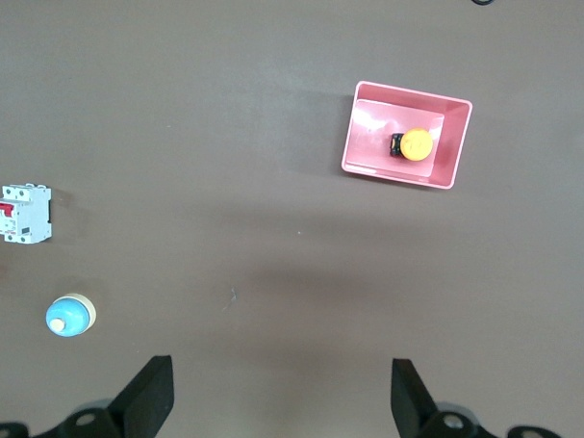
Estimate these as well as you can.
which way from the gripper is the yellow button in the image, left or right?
right

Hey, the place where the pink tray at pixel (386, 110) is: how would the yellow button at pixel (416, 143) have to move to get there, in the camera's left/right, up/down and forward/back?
2.2 centimetres left; 6.3 centimetres up; 6.9 centimetres forward

